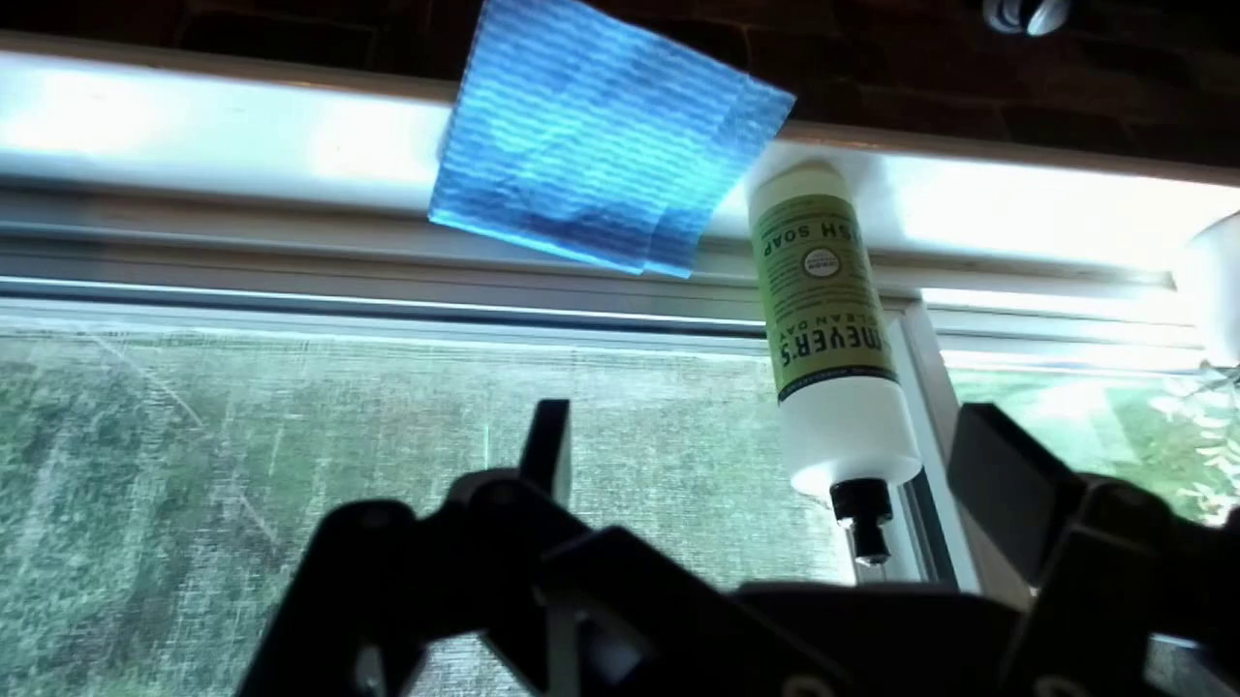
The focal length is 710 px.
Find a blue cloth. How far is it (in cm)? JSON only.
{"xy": [601, 144], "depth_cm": 37.5}
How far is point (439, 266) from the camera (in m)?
0.435
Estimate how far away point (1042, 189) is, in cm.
44.1
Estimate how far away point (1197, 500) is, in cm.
54.1
